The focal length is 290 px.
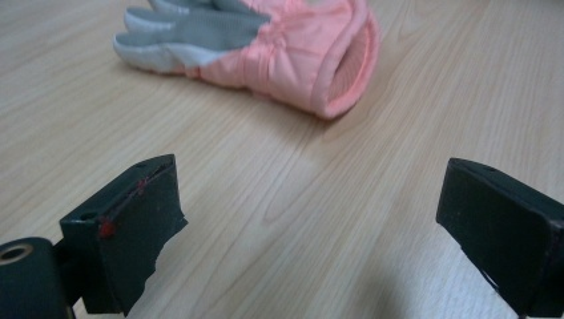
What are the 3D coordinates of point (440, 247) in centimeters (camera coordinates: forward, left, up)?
(12.2, -6.7, -3.7)

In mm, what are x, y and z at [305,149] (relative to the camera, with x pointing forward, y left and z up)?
(163, -13, 6)

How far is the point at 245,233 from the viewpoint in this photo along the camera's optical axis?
132 mm

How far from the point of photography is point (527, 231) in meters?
0.06

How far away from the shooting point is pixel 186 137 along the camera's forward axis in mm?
175

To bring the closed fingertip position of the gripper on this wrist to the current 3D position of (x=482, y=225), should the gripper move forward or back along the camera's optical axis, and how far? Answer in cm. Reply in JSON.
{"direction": "back", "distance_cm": 3.7}

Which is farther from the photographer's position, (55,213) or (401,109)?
(401,109)

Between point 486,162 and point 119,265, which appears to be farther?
point 486,162

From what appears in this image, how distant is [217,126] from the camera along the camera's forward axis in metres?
0.18

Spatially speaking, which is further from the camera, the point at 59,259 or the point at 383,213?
the point at 383,213

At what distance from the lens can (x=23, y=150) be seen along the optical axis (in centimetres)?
17.7

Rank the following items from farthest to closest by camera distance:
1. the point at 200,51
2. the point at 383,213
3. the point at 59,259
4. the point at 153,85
1. the point at 153,85
2. the point at 200,51
3. the point at 383,213
4. the point at 59,259

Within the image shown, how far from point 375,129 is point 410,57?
0.274 feet

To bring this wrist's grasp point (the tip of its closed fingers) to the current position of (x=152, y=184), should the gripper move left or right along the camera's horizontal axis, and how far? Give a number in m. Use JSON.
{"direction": "left", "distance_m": 0.045}

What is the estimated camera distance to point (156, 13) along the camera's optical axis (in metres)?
0.22

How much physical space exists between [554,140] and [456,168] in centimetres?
11.7

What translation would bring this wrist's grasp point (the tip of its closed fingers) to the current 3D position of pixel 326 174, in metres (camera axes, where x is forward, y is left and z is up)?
(0.037, -0.013, 0.000)

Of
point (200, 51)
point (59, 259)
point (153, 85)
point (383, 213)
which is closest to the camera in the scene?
point (59, 259)

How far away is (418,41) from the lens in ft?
0.74

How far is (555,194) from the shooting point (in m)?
0.13

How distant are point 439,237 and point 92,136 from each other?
0.665 feet

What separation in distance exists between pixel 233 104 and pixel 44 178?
0.12 m

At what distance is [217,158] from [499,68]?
0.20m

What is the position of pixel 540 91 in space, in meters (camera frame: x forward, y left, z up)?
(0.180, -0.163, 0.043)

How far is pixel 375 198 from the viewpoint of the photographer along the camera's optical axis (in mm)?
139

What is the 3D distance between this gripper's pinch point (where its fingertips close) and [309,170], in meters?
0.04

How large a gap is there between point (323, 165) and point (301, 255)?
0.05m
